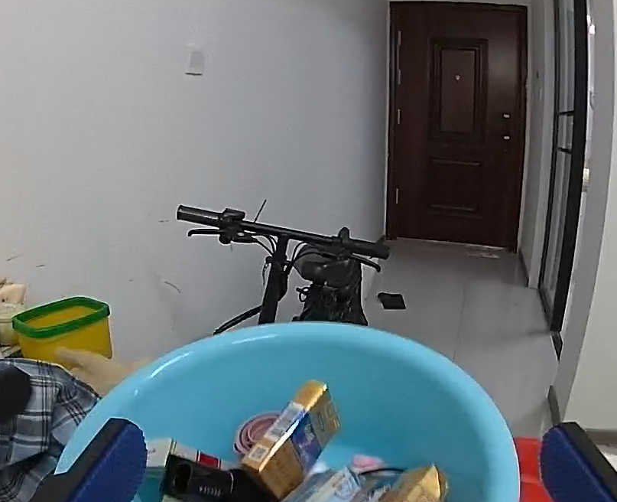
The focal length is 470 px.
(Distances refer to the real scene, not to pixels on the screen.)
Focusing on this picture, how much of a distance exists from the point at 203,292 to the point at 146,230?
1.229 ft

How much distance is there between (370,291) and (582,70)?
6.283 ft

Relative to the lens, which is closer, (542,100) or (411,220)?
(542,100)

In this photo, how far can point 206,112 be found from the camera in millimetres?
1465

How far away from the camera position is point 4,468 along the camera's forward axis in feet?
1.129

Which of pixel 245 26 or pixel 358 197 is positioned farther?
pixel 358 197

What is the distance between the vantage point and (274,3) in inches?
70.54

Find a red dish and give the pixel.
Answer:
[540, 501]

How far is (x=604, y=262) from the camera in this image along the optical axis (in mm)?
1285

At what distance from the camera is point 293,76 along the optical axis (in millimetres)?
2077

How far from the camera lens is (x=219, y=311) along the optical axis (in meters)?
1.667

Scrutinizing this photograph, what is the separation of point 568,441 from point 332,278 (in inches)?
55.43

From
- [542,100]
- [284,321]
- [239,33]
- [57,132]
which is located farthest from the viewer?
[542,100]

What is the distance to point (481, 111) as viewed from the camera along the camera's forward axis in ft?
12.383

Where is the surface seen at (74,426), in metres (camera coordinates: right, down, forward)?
(-0.226, 0.161, 0.386)

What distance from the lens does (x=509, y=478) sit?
0.229m

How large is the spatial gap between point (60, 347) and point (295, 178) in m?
1.773

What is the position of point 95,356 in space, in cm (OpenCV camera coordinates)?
(-28.8, 13.6, 57.4)

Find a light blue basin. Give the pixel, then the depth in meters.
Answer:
(463, 426), 0.291 meters
